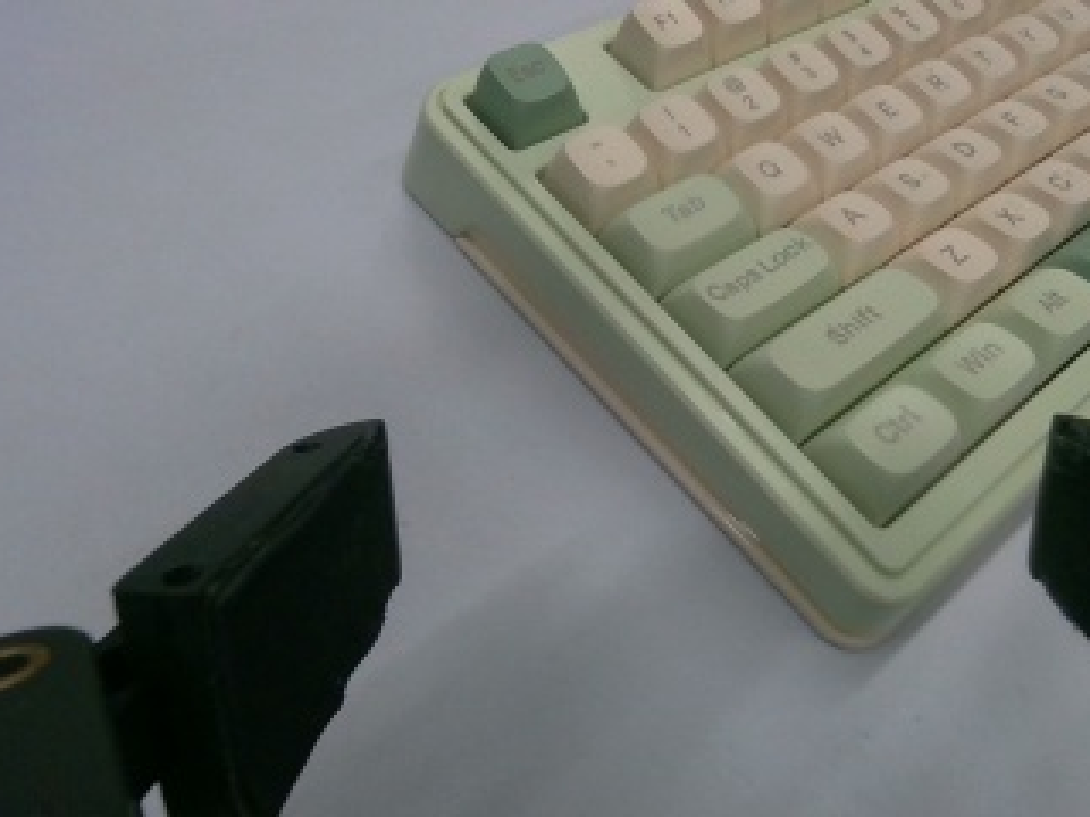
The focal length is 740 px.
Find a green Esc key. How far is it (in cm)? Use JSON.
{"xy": [522, 103], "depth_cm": 14.8}
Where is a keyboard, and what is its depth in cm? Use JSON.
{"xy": [870, 229], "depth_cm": 14.4}
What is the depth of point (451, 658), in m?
0.124
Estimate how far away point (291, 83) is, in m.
0.207
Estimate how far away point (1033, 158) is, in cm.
16.7
